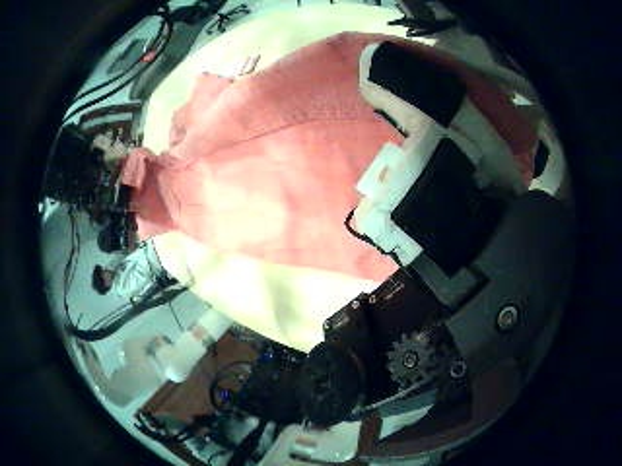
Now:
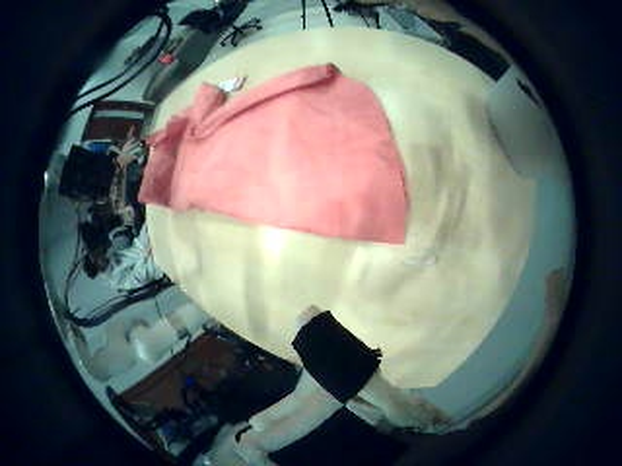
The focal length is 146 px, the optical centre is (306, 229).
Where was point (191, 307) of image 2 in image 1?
[213, 315]
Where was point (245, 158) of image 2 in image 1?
[276, 144]
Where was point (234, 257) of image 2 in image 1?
[266, 264]
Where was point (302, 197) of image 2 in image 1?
[360, 195]
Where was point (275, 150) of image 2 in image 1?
[319, 134]
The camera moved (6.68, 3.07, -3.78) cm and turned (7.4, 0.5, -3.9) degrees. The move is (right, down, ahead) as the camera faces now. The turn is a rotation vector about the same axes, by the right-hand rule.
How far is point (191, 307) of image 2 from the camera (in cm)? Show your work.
Same point in image 1: (213, 315)
Lens distortion: too large to triangulate
Estimated depth ≈ 38.0 cm
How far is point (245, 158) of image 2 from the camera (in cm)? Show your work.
Same point in image 1: (276, 144)
Lens distortion: too large to triangulate
Estimated depth ≈ 21.5 cm
